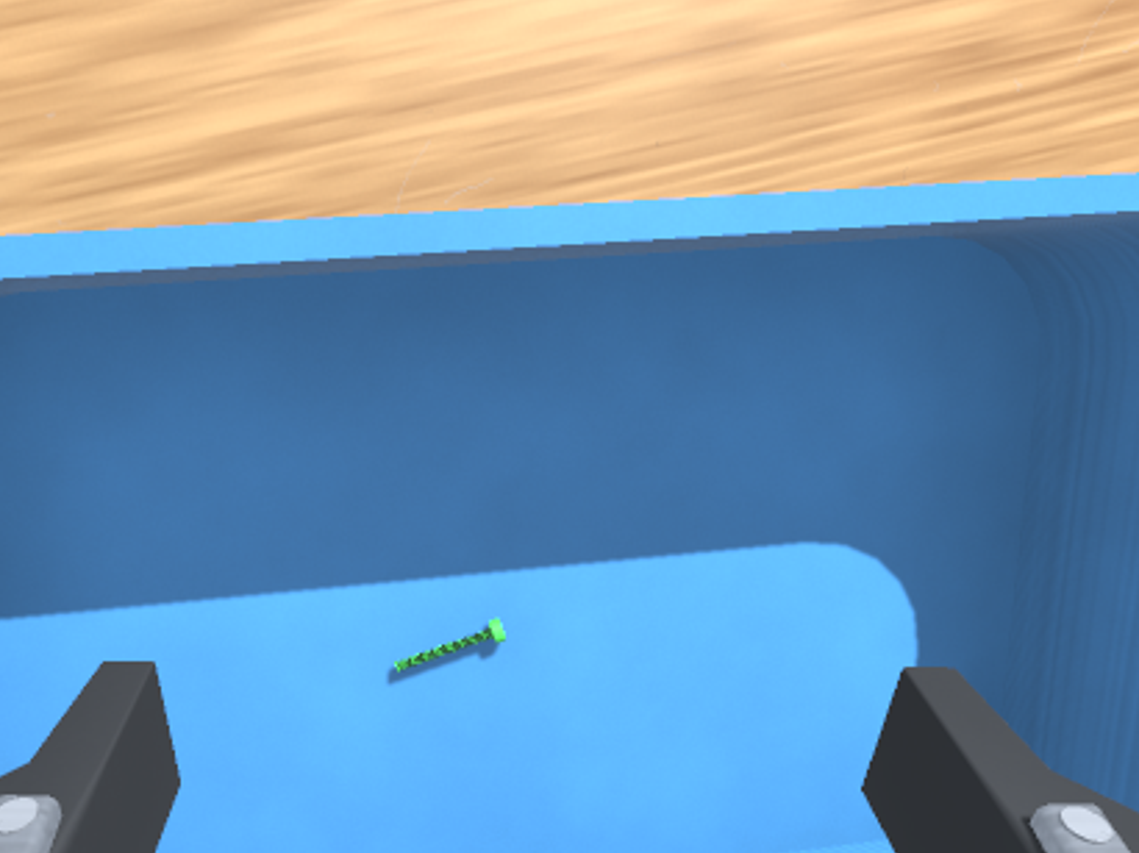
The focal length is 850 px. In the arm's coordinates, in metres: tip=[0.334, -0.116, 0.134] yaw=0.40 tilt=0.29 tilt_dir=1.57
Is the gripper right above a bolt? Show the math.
Bolt: at (454, 646)
Spot straight below the gripper: (457, 562)
Offset right in the image ≈ -0.001 m
Offset up in the image ≈ -0.019 m
Image right, in the arm's axes = (cos(yaw), sin(yaw)) = (cos(0.40), sin(0.40)) = (0.921, 0.389)
Image up, in the arm's axes = (-sin(yaw), cos(yaw)) = (-0.389, 0.921)
Move = offset right · image right + offset up · image up = -0.001 · (0.921, 0.389) + (-0.019) · (-0.389, 0.921) = (0.006, -0.018) m
Target = tip + move = (0.334, -0.116) + (0.006, -0.018) = (0.340, -0.134) m
Length of the move = √(0.006² + (-0.018)²) = 0.019 m
Lined up (within 0.02 m)? 0.019 < 0.02, so yes
